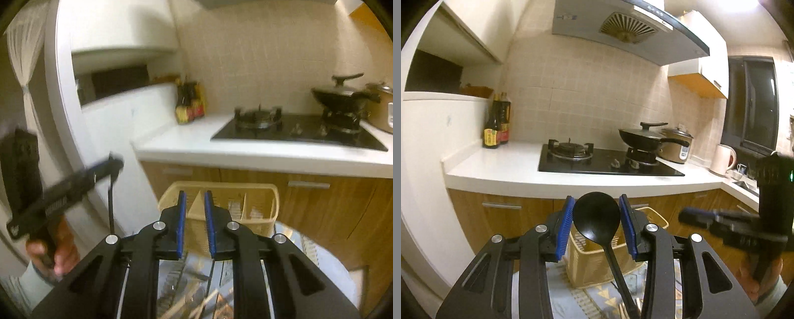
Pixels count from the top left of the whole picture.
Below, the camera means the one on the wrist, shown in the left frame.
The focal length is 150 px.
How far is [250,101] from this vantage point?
2.852 feet

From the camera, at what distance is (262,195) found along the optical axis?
22.7cm

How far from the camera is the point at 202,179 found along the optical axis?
1.805ft

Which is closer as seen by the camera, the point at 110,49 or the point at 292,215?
the point at 292,215

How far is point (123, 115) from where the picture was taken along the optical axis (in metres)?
0.597

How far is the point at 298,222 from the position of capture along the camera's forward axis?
0.441m

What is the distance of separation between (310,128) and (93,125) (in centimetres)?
81.9

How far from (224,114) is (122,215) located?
0.819 m

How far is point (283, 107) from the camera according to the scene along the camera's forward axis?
2.553ft

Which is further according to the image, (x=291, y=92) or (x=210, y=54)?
(x=210, y=54)

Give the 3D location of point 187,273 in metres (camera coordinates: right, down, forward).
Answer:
(-0.019, 0.232, 0.250)

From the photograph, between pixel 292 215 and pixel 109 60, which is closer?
pixel 292 215

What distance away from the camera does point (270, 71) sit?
71.1cm

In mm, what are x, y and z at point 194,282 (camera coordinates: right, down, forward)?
(-3, 238, 228)

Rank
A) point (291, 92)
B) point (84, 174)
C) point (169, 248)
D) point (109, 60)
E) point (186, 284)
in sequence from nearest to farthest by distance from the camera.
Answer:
point (169, 248)
point (84, 174)
point (186, 284)
point (109, 60)
point (291, 92)

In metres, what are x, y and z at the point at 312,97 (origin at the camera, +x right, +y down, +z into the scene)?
(0.676, -0.361, 0.649)

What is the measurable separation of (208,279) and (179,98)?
852mm

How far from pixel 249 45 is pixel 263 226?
941 mm

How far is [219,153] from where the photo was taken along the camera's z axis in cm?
45.2

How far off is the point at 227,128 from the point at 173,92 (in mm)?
459

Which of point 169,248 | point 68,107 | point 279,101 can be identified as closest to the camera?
point 169,248

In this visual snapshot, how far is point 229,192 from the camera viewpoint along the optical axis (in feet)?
0.810

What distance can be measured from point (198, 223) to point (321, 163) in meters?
0.349
